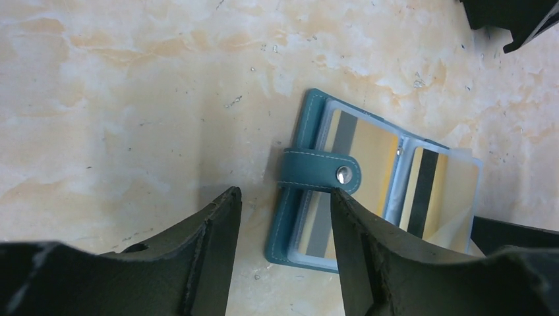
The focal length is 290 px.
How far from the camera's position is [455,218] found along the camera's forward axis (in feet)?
0.70

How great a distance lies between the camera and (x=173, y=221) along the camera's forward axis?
14.0 centimetres

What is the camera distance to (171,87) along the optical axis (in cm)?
14.0

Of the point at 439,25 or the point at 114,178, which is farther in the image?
the point at 439,25

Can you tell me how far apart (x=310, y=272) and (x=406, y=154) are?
10.1 centimetres

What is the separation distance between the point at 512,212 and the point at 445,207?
0.10 m

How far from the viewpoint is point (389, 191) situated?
0.610 ft

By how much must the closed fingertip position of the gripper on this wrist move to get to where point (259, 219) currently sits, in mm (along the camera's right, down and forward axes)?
(-14, 15, 9)

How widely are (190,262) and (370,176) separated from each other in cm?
13.2

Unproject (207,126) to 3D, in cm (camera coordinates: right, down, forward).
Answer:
(-4.0, -1.6, 14.7)

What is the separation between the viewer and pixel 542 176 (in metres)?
0.28

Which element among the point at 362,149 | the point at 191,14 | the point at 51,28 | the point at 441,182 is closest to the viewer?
the point at 51,28

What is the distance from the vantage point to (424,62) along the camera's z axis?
8.37 inches

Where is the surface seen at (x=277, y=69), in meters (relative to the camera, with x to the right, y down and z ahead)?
(-0.004, -0.051, 0.163)

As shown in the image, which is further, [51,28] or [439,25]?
[439,25]

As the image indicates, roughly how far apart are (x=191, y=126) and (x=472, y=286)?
132 millimetres

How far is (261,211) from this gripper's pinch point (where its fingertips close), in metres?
0.02

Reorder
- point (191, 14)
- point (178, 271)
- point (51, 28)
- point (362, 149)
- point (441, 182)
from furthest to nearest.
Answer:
1. point (441, 182)
2. point (362, 149)
3. point (191, 14)
4. point (51, 28)
5. point (178, 271)

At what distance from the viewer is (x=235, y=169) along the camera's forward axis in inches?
6.03

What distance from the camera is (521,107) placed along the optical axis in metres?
0.27

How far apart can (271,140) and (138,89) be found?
0.234ft

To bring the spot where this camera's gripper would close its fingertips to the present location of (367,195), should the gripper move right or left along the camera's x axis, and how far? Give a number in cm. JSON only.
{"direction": "right", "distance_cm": 5.2}

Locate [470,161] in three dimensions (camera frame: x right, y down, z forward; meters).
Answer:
(0.146, 0.003, 0.221)

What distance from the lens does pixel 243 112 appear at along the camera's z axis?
0.15m

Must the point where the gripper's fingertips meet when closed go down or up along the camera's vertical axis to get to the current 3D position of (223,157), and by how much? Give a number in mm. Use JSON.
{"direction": "up", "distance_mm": 20}

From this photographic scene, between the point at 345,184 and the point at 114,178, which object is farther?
the point at 345,184

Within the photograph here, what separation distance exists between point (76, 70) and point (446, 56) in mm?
245
